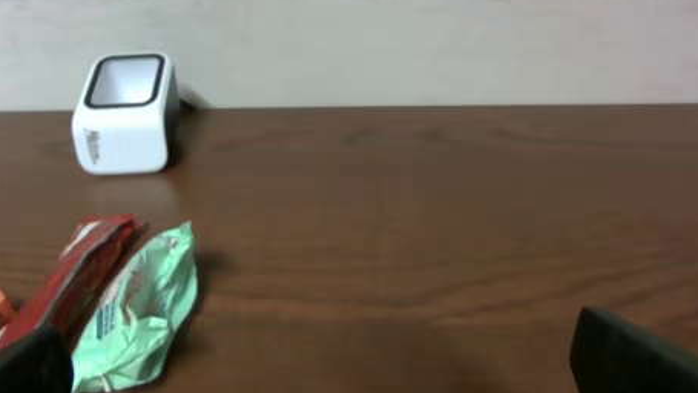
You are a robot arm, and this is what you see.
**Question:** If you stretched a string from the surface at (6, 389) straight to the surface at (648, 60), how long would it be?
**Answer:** 65.8 centimeters

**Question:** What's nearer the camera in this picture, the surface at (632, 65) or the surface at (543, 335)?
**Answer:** the surface at (543, 335)

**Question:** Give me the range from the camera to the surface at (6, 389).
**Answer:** 7.2 centimeters

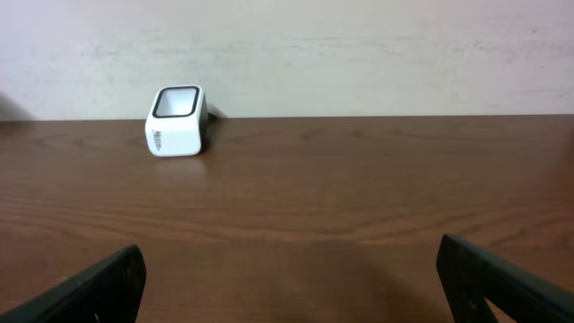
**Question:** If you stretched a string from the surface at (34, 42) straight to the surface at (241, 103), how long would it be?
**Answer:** 42.3 centimeters

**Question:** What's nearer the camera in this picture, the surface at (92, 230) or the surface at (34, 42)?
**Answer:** the surface at (92, 230)

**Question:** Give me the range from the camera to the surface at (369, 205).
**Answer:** 36.5 centimeters

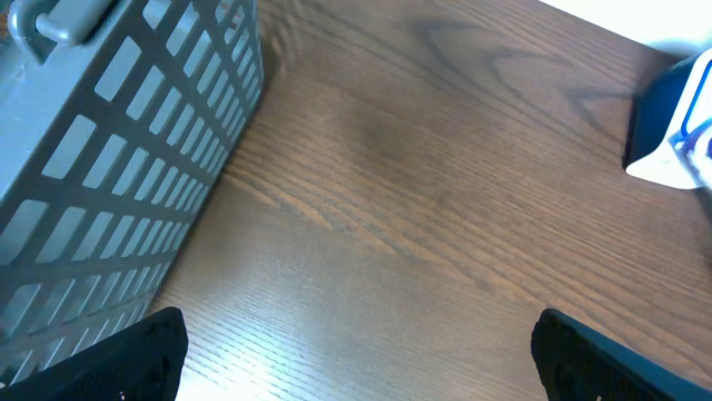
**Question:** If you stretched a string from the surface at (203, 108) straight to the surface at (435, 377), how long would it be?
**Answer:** 32.4 centimeters

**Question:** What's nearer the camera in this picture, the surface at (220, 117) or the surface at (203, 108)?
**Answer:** the surface at (203, 108)

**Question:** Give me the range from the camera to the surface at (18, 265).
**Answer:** 14.1 centimeters

